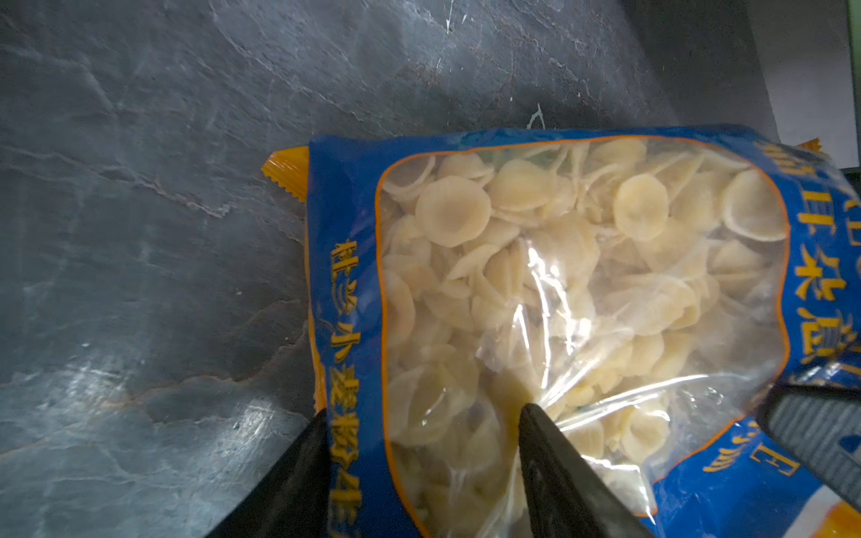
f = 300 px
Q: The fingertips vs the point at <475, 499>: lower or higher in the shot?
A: higher
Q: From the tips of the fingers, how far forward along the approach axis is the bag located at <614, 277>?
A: 1.6 centimetres
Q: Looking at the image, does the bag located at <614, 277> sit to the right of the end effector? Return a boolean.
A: true
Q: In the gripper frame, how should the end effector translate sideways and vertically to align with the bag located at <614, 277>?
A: 5.6 centimetres right, 4.2 centimetres up
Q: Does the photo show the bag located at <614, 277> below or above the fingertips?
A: above
